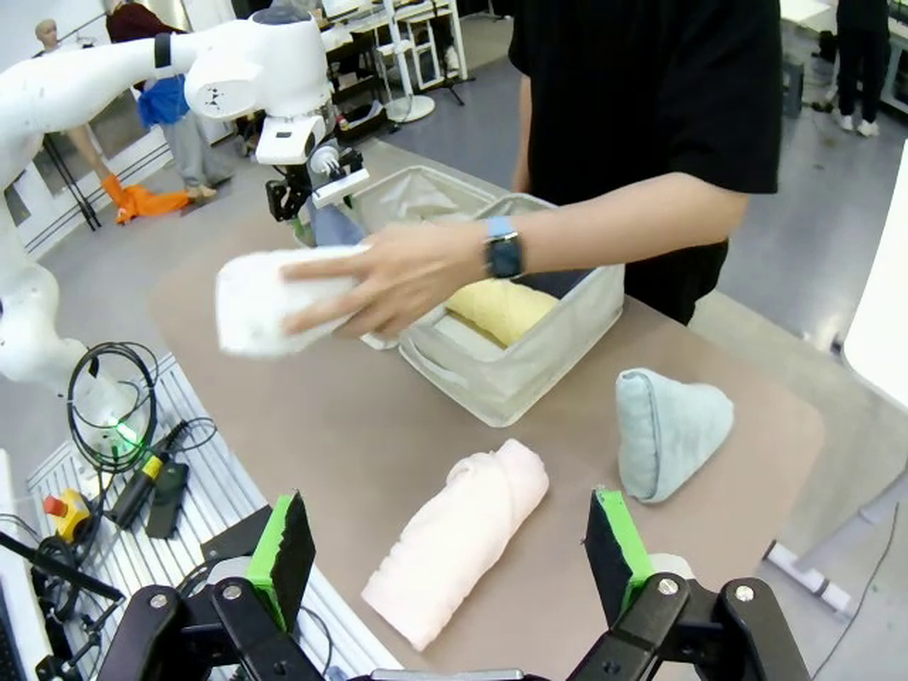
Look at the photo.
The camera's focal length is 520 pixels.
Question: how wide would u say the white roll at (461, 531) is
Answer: Approximately 9.6 cm.

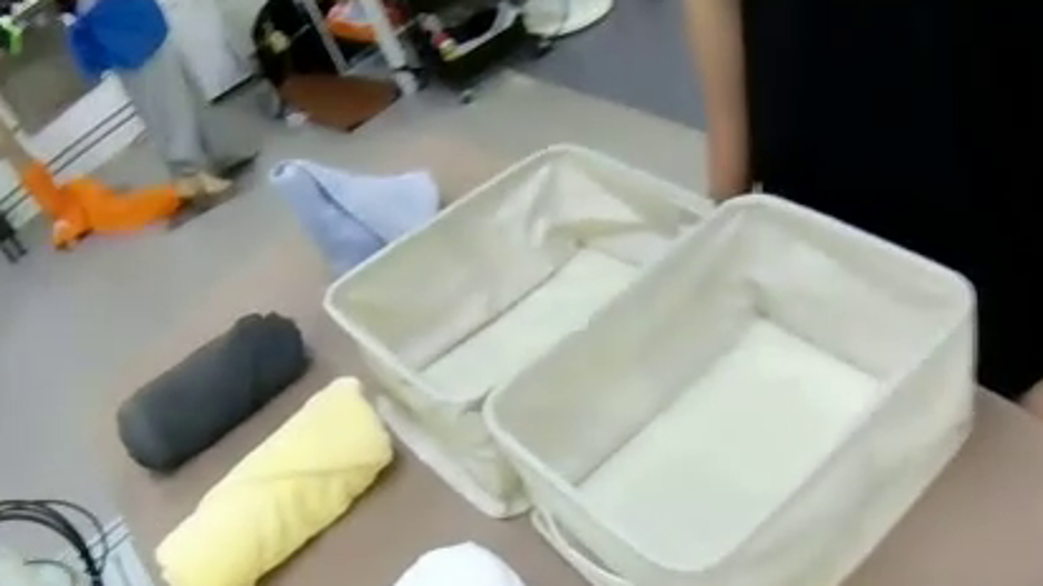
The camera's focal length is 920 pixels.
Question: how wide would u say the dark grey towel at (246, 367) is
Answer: Approximately 8.1 cm.

